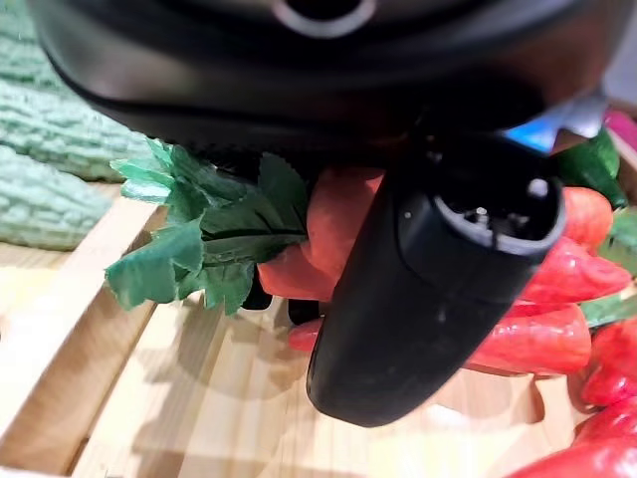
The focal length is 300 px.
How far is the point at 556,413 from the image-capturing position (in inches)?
5.32

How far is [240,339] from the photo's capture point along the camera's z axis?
13.7 centimetres

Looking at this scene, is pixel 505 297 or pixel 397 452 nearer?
pixel 505 297

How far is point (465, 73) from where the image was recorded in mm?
47

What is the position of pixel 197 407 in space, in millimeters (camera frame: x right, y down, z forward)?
(-53, 60, 117)

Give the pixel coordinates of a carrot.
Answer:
(333,222)

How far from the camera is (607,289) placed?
0.129 meters

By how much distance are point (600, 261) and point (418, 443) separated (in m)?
0.107

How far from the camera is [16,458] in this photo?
76 millimetres

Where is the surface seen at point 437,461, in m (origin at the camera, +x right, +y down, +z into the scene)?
(0.040, 0.081, 0.117)

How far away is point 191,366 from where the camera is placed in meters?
0.126

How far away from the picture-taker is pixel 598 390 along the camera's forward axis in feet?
0.427

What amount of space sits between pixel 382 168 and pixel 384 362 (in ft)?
0.154

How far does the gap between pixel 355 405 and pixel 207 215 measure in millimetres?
65

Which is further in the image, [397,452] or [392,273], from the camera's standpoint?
[397,452]

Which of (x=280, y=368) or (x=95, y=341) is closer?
(x=95, y=341)

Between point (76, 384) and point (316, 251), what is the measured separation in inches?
3.56

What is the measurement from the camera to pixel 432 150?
5.8 cm
